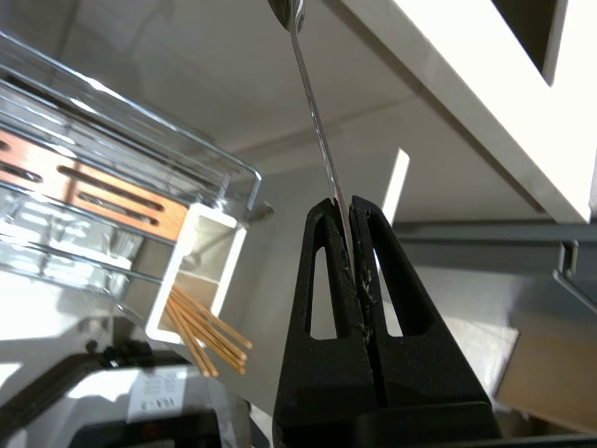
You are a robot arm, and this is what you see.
Would you say the spot at pixel (403, 232) or the spot at pixel (384, 172) is farther from the camera?
The spot at pixel (403, 232)
what is distance of the spot at pixel (546, 47) to the camera
531mm
What's the as-the-crow-flies distance from the spot at pixel (546, 47) to the spot at pixel (587, 162)?
170mm
